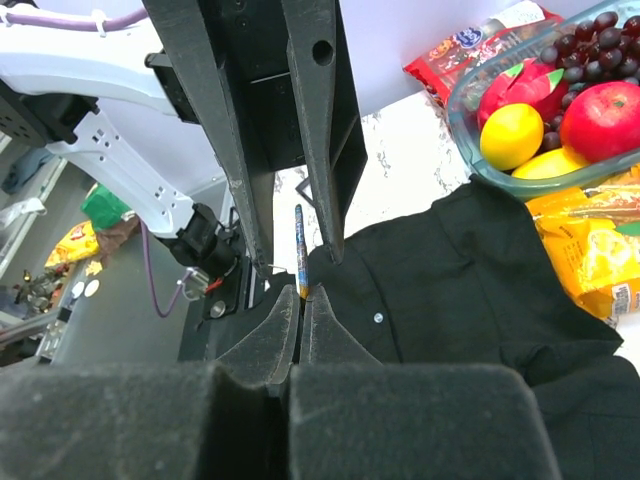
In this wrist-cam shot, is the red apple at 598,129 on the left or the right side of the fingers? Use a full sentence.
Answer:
Measured against the claw, the red apple at 598,129 lies right.
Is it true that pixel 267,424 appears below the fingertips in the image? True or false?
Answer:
True.
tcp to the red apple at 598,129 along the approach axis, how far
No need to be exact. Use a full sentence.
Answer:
The fingertips would draw even with the red apple at 598,129 after a forward move of 0.24 m.
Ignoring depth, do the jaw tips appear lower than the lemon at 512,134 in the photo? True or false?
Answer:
True.
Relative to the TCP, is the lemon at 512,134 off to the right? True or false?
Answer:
true
